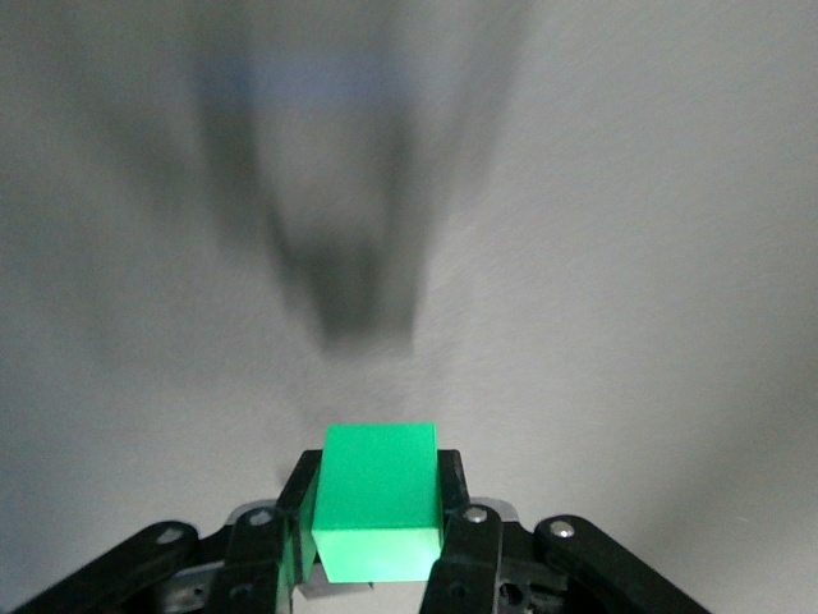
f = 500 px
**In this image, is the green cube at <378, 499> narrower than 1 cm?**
no

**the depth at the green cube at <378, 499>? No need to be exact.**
13 cm

